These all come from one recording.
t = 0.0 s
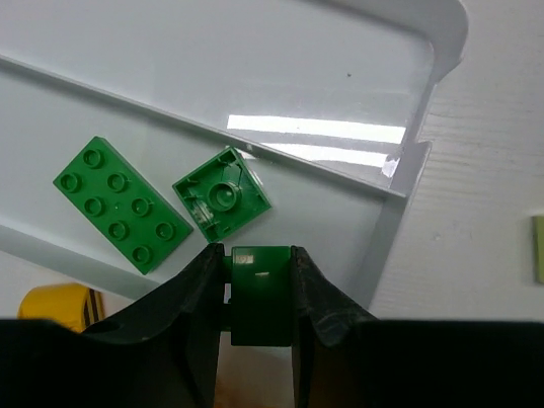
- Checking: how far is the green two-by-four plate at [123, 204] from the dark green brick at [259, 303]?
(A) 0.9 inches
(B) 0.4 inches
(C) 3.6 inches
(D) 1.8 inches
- C
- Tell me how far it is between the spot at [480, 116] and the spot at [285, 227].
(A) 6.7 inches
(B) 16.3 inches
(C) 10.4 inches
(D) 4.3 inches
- D
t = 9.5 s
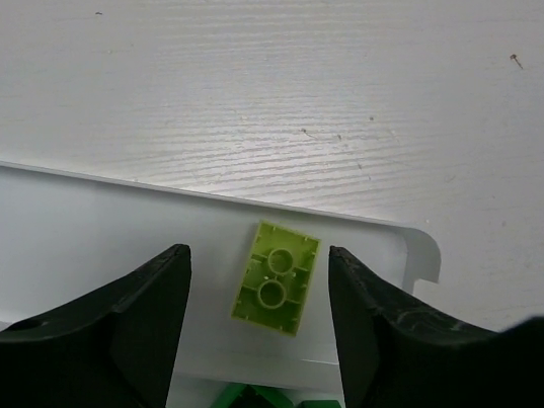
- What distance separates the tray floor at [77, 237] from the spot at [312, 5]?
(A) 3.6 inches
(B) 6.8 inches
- B
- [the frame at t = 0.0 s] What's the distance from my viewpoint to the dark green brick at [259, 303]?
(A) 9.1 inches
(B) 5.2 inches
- B
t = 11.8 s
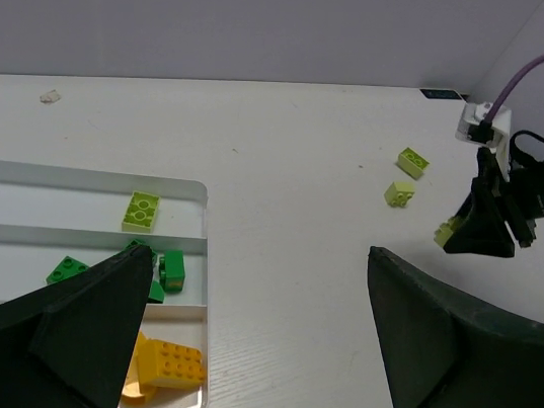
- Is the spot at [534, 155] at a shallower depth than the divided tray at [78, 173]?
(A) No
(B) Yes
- A
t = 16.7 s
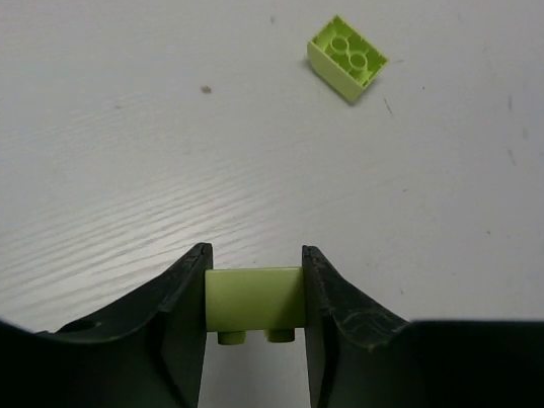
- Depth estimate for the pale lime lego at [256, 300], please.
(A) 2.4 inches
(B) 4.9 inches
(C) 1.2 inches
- B
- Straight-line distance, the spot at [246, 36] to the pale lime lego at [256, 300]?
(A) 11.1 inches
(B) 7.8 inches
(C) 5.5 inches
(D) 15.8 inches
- B
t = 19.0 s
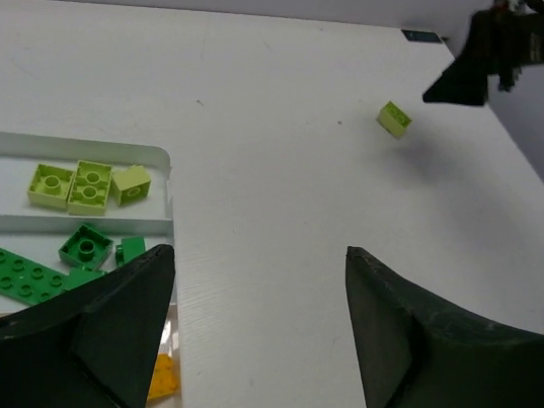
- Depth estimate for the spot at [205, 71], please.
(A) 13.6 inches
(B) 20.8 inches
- B
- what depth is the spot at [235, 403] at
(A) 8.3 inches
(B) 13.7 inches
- B
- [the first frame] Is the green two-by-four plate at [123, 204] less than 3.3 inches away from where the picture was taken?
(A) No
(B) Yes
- A
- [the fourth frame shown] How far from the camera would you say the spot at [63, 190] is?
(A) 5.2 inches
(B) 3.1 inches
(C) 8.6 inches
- C
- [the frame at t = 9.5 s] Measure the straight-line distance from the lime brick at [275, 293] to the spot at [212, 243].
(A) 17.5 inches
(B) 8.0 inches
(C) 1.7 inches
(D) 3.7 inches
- C
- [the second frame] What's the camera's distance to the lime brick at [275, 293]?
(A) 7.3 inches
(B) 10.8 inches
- A
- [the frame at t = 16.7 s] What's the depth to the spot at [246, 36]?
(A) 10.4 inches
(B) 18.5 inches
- A
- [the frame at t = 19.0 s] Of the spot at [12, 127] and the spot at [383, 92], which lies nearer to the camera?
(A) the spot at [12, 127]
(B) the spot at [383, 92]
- A
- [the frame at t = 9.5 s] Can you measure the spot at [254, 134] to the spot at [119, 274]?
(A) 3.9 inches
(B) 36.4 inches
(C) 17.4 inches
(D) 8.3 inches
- A
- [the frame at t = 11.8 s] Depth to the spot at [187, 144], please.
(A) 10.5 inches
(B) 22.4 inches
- B
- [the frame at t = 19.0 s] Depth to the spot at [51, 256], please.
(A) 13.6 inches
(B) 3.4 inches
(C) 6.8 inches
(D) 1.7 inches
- A
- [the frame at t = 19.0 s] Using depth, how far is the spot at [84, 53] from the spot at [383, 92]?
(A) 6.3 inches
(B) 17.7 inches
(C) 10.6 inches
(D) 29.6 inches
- B
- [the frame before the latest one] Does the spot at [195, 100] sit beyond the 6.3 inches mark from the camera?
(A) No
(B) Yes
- B
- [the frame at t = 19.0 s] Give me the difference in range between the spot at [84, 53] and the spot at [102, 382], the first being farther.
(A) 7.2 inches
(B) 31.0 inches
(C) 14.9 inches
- C
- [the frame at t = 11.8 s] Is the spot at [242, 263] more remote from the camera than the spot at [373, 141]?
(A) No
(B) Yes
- A
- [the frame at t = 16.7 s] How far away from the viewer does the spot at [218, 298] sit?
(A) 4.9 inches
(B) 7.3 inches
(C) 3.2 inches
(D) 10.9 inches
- A
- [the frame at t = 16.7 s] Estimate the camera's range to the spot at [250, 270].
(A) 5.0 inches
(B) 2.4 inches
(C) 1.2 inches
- A
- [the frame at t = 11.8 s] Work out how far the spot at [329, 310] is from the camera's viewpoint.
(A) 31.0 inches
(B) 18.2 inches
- B
